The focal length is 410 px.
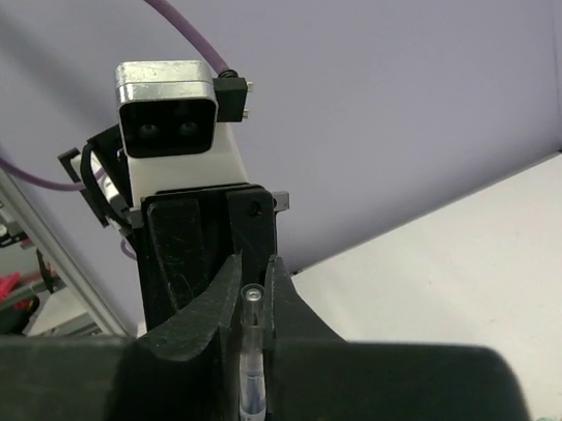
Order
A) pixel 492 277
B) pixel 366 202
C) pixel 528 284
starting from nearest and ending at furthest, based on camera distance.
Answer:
pixel 528 284
pixel 492 277
pixel 366 202

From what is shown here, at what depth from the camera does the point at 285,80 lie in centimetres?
70.7

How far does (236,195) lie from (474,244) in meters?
0.599

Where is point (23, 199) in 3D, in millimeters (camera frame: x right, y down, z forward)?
(-433, -18, 669)

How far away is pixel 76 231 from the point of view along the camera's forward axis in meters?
0.726

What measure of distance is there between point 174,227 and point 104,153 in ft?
0.331

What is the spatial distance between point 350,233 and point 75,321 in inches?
28.26

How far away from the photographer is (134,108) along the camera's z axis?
166 millimetres

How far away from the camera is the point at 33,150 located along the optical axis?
0.659 m

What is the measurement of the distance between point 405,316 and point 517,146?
0.505 metres

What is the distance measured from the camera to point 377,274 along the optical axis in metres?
0.701

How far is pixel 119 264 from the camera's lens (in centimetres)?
76.7

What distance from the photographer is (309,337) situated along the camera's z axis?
78 millimetres

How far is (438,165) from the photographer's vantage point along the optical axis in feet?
2.748

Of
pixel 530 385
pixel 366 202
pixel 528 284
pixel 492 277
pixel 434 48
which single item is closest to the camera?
pixel 530 385

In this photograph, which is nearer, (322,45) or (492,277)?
(492,277)

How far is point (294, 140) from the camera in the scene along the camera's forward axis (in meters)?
0.753

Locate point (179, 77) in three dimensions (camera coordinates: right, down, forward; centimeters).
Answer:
(-4.3, -5.7, 17.3)

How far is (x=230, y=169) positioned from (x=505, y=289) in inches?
20.33

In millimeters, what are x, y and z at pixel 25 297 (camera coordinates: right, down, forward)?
(-778, 263, 1210)

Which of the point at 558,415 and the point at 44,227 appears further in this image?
the point at 44,227

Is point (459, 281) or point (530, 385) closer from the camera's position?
point (530, 385)

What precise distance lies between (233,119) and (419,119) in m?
0.676
